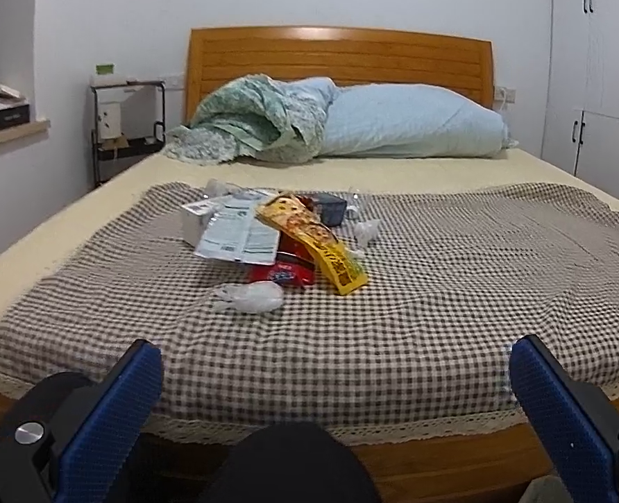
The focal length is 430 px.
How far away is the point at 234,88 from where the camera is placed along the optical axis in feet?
4.679

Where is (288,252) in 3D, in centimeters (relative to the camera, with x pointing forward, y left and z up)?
(66.5, 3.3, -0.1)

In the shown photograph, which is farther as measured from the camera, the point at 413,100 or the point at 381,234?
the point at 413,100

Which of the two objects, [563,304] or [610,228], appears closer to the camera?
[563,304]

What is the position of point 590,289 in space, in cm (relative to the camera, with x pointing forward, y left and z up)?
(64.2, -49.8, -7.7)

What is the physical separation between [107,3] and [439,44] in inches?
75.41

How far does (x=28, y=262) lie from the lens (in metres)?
0.695

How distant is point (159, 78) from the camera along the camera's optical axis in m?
2.134

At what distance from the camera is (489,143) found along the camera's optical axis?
165.8 cm

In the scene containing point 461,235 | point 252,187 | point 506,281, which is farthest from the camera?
point 252,187

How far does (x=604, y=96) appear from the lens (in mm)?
1686

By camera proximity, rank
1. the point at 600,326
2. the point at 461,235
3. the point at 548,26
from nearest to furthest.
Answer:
1. the point at 600,326
2. the point at 461,235
3. the point at 548,26

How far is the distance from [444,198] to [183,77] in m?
1.679

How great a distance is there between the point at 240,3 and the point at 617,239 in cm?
209.1

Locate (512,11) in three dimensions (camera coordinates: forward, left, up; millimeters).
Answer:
(2043, -1199, 1420)

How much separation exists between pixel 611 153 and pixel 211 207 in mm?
1940

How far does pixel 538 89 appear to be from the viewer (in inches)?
87.71

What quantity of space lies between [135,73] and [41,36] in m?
0.694

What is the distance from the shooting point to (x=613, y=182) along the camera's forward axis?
1692 mm

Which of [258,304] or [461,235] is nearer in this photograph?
[258,304]

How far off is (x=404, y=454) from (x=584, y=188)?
3.991 feet

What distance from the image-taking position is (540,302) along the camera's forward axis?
2.001 feet

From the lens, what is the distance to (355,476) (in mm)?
327
